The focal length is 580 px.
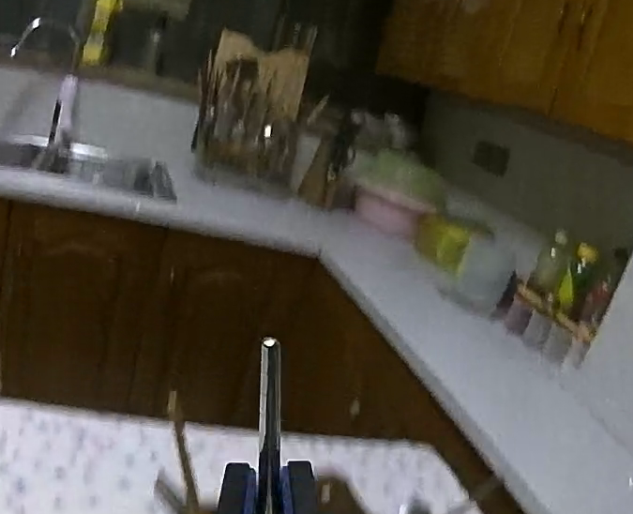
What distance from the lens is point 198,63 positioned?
1783 millimetres

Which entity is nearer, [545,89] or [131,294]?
[545,89]

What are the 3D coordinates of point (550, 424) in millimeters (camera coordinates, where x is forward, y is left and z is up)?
(825, -369, -249)

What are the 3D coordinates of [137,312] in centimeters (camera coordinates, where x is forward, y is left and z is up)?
(129.6, 41.5, -12.5)

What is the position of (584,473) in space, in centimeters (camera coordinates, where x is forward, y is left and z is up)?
(71.1, -38.5, -28.9)

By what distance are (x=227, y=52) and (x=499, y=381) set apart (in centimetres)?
115.2

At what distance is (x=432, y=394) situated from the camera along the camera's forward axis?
34.19 inches

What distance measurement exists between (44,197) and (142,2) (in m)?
0.90

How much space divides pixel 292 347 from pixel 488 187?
79.0 cm

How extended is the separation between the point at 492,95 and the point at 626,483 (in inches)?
36.38

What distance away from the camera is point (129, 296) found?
127.7 cm

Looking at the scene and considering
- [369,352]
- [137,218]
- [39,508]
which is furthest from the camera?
[137,218]

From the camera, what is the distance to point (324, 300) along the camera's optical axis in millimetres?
1312

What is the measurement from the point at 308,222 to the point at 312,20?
2.654 feet

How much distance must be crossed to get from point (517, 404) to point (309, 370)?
0.56 metres

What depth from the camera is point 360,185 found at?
1.78 metres

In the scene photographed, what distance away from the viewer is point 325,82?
196.6 centimetres

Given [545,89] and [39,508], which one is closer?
[39,508]

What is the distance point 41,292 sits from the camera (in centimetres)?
120.1

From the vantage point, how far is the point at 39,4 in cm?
158.0

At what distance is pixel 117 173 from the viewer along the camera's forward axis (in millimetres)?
1449

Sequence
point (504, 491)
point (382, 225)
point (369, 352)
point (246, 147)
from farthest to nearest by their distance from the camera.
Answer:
point (382, 225) > point (246, 147) > point (369, 352) > point (504, 491)

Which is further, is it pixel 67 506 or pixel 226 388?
pixel 226 388
